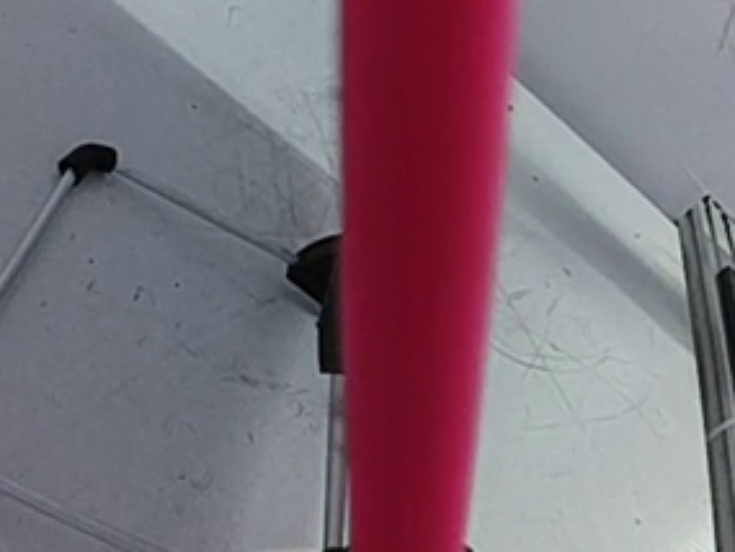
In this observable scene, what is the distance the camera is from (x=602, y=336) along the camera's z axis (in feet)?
1.741

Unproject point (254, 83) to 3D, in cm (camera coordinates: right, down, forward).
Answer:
(-6.0, -10.0, 45.3)

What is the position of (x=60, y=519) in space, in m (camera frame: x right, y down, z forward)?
(-0.088, 0.072, 0.239)

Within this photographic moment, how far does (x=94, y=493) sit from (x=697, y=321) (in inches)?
20.24

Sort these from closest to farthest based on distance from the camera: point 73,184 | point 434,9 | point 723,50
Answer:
point 434,9
point 73,184
point 723,50

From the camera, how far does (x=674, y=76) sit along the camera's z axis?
719 millimetres

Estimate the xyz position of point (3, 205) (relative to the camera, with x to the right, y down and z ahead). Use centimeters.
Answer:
(-12.9, -2.2, 29.5)

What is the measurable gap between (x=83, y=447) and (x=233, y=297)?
10.2 cm

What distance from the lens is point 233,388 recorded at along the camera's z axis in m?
0.315

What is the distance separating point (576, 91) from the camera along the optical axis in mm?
748

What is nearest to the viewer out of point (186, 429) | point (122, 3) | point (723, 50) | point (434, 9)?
point (434, 9)

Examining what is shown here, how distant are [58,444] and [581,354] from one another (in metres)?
0.327

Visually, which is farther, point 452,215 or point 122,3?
point 122,3

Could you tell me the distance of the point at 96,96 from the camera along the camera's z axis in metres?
0.361

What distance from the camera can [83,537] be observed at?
0.241 m

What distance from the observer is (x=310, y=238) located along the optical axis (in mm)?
403

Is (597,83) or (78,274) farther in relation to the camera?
(597,83)

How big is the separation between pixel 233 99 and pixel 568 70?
0.405 metres

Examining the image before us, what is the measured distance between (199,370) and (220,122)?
0.147 metres

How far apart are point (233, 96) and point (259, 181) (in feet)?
0.189

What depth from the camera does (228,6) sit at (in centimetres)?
48.7

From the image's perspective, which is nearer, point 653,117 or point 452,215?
point 452,215

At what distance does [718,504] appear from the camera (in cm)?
48.7
